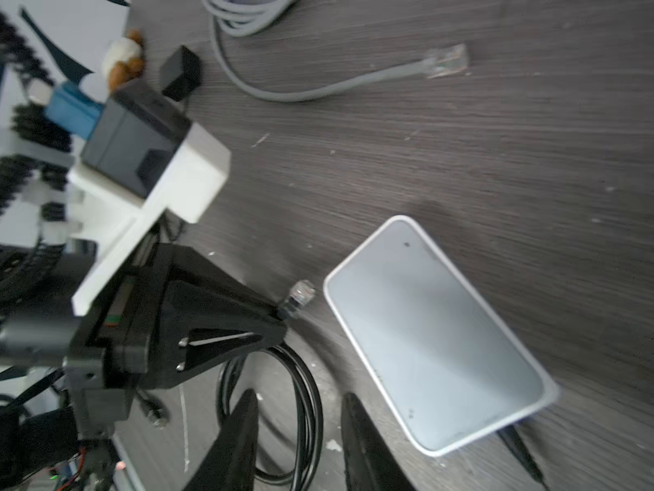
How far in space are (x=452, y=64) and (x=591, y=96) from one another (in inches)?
2.56

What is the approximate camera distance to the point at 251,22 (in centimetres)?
26.7

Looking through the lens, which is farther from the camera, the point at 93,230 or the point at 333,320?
the point at 333,320

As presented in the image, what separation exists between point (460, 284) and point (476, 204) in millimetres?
49

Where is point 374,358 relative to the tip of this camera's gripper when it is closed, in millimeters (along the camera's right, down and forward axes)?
(37, 9, 66)

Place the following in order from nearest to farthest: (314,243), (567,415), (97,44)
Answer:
1. (567,415)
2. (314,243)
3. (97,44)

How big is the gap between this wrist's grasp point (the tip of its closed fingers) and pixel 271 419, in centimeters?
14.8

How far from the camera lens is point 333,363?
0.640ft

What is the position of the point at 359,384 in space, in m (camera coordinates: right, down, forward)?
(0.021, 0.086, 0.184)

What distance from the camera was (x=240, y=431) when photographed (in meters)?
0.070

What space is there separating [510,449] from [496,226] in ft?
0.329

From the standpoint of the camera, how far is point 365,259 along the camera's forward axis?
0.169 metres

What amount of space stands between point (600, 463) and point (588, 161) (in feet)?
0.412

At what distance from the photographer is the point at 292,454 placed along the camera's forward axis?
0.661ft

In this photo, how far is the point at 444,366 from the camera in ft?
0.466

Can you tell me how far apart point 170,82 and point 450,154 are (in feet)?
1.046

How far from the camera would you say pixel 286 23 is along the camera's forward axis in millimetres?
256

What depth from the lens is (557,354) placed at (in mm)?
140

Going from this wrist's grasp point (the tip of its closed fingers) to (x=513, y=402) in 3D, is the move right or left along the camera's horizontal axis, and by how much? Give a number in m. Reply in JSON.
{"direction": "right", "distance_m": 0.091}

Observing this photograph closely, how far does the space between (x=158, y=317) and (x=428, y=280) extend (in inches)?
5.40

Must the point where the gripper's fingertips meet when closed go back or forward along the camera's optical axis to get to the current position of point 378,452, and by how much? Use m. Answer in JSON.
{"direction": "back", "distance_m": 0.028}

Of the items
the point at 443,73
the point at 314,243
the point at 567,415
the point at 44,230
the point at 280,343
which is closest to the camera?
the point at 44,230

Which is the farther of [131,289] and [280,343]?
[280,343]

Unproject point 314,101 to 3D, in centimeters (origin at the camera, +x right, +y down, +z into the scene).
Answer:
(-1.1, -11.2, 23.0)

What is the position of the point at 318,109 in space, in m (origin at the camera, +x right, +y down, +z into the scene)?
(-0.009, -0.104, 0.227)

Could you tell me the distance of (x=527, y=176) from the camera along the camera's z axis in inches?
6.08

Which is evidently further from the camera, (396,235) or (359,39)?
(359,39)
